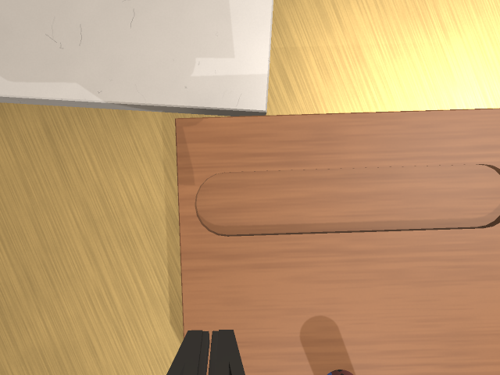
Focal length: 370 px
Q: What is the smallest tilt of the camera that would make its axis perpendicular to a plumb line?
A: ~88°
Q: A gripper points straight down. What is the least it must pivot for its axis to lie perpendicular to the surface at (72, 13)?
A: ~0°
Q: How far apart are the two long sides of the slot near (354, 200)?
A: ~1.1 inches
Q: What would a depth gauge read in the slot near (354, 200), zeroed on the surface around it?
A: ~0.2 inches
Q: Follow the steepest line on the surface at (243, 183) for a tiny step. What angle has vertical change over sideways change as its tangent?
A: ~0°
